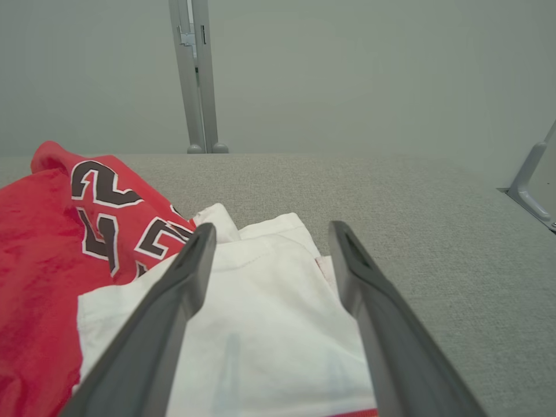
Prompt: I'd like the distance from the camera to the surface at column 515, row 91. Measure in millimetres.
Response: I'd estimate 753 millimetres.

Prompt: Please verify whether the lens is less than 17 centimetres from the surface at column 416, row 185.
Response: no

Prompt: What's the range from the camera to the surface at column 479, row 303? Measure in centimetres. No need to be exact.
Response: Estimated at 22 centimetres.

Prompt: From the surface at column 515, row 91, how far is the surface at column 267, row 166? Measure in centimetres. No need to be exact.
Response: Estimated: 77 centimetres.

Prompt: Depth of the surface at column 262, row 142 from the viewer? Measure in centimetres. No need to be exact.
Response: Looks like 75 centimetres.

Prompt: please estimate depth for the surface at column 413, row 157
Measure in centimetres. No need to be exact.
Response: Estimated at 44 centimetres.

